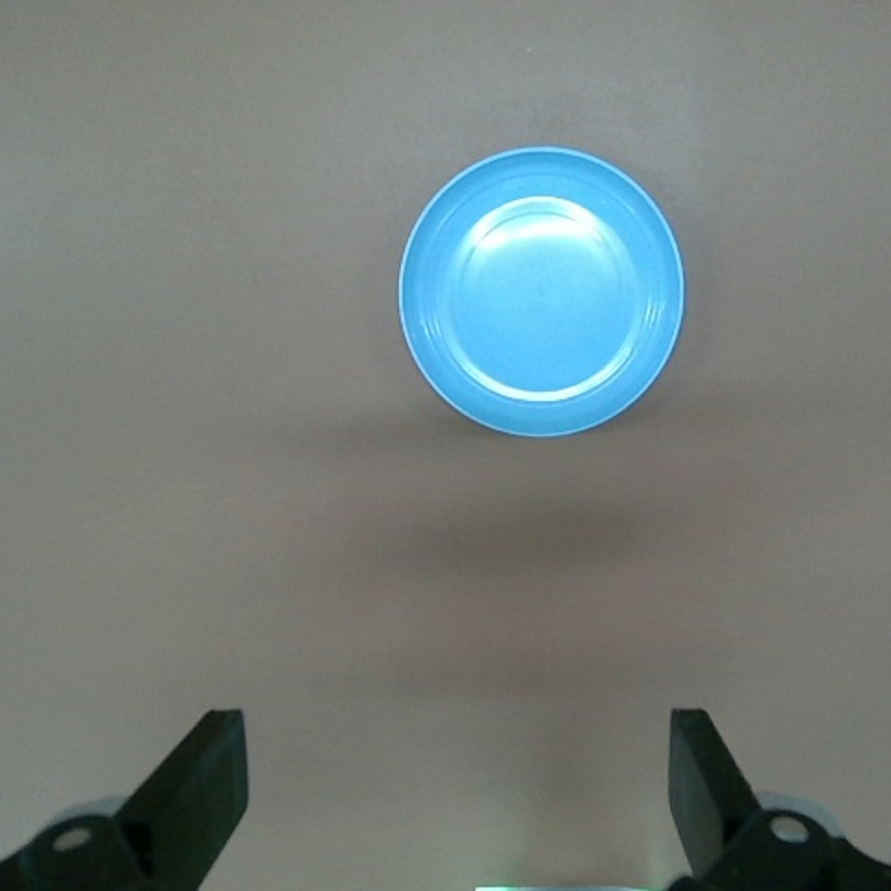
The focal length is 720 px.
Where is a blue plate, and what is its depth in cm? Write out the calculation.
Location: (542, 279)
Edges: (541, 147), (541, 435)
Apparent size = 435 - 147 = 288 px
True size ≈ 19.6 cm
Depth = focal length × true size / apparent size = 720 × 19.6 / 288 = 49.0 cm
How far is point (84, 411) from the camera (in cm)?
55.3
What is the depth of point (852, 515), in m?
0.556
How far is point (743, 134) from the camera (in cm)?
48.9
